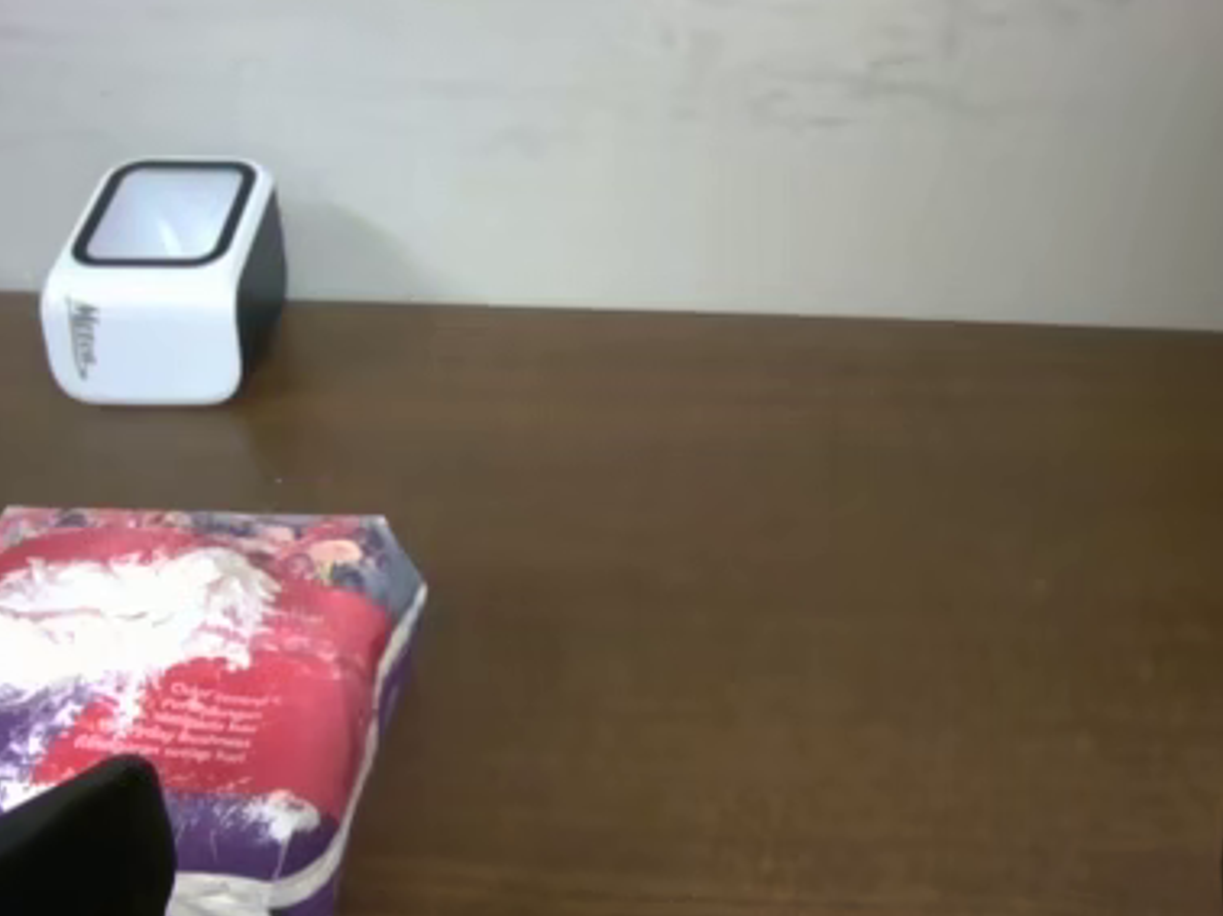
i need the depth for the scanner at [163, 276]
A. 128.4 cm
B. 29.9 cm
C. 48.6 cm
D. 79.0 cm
C
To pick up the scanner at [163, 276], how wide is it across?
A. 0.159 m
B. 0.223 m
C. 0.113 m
C
